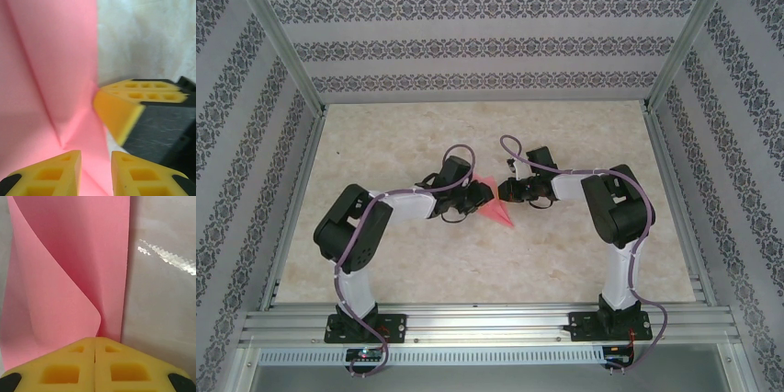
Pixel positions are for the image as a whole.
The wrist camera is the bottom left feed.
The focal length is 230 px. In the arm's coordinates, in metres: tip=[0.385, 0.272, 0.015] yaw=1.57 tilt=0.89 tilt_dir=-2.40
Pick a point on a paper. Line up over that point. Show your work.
Paper: at (71, 266)
Spot straight below the gripper: (104, 346)
Gap right in the image ≈ -0.015 m
Gap up in the image ≈ 0.035 m
Image right, in the arm's axes = (cos(yaw), sin(yaw)) = (cos(1.57), sin(1.57)) = (0.001, 1.000)
Image up, in the arm's axes = (-sin(yaw), cos(yaw)) = (-1.000, 0.001)
Move = gap right × image right + gap up × image up = -0.015 × (0.001, 1.000) + 0.035 × (-1.000, 0.001) = (-0.035, -0.015) m
New position = tip + move = (0.385, 0.272) + (-0.035, -0.015) = (0.350, 0.257) m
Distance to move = √((-0.035)² + (-0.015)²) = 0.038 m
Lined up before moving (within 0.02 m)? 0.038 ≥ 0.02, so no
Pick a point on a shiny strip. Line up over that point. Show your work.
Shiny strip: at (193, 269)
Spot straight below the gripper: (104, 346)
Gap right in the image ≈ 0.039 m
Gap up in the image ≈ 0.030 m
Image right, in the arm's axes = (cos(yaw), sin(yaw)) = (cos(1.57), sin(1.57)) = (0.001, 1.000)
Image up, in the arm's axes = (-sin(yaw), cos(yaw)) = (-1.000, 0.001)
Move = gap right × image right + gap up × image up = 0.039 × (0.001, 1.000) + 0.030 × (-1.000, 0.001) = (-0.030, 0.039) m
New position = tip + move = (0.385, 0.272) + (-0.030, 0.039) = (0.355, 0.311) m
Distance to move = √((-0.030)² + 0.039²) = 0.049 m
Lined up before moving (within 0.02 m)? 0.049 ≥ 0.02, so no
